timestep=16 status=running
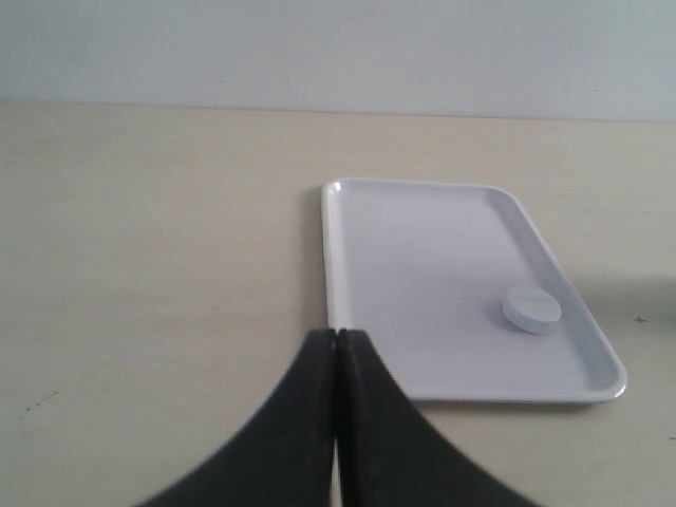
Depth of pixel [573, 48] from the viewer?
0.648 metres
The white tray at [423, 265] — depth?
0.418 metres
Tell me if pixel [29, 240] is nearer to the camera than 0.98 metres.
Yep
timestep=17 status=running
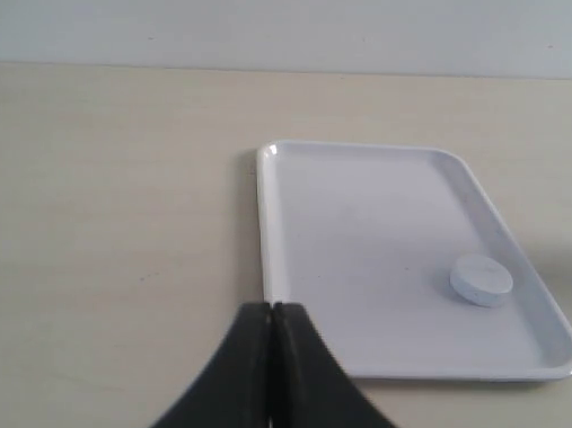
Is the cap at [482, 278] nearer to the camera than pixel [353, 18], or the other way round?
The cap at [482, 278]
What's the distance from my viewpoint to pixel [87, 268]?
0.360 metres
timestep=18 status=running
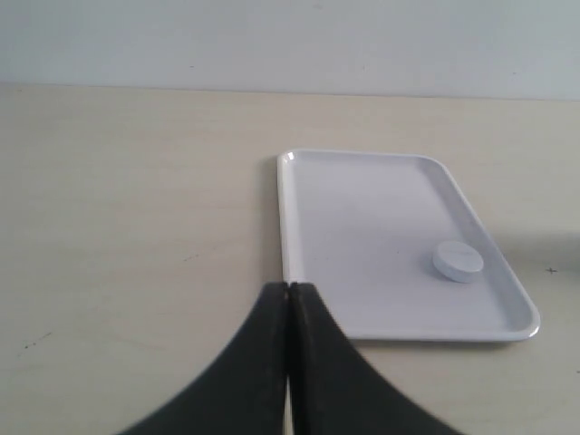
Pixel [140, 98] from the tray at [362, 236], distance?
0.370 metres
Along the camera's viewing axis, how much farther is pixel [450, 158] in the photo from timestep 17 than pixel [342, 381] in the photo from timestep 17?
0.430 metres
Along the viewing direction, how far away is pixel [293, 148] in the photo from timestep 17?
0.501 metres
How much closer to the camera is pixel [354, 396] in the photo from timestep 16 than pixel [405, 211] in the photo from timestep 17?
0.365 metres
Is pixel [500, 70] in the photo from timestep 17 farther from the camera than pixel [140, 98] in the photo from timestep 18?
Yep
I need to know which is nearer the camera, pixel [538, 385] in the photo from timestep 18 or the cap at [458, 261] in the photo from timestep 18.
Pixel [538, 385] in the photo from timestep 18
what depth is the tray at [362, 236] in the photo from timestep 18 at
0.403 metres
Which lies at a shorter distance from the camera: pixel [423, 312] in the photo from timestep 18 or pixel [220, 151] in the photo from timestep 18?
Pixel [423, 312] in the photo from timestep 18
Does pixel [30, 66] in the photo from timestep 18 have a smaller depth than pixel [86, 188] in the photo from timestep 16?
Nope
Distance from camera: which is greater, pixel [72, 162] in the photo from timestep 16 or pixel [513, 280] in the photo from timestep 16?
Pixel [72, 162] in the photo from timestep 16
